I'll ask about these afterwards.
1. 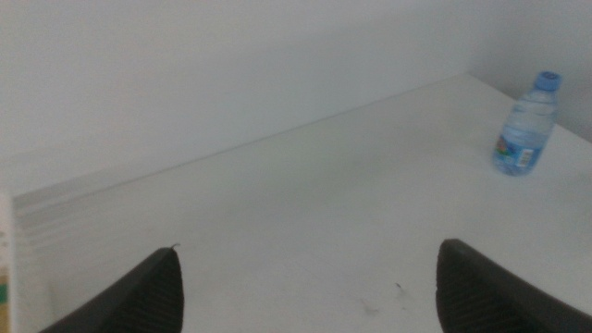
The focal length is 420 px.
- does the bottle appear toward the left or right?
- right
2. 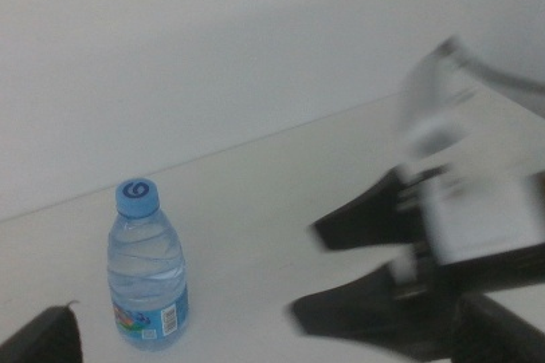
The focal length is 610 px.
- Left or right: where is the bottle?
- left
